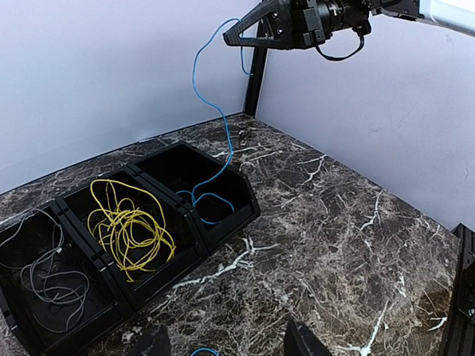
left or right: which way should the marble move to be centred horizontally in the shot?
[A] left [B] right
-> A
Hey, can you tell whether the black tray near column 178, row 166 is left or right of the gripper in this picture?
[A] right [B] left
-> B
In image coordinates, must the black tray near column 178, row 166 move up or down to reach the marble?
[A] up [B] down
-> B
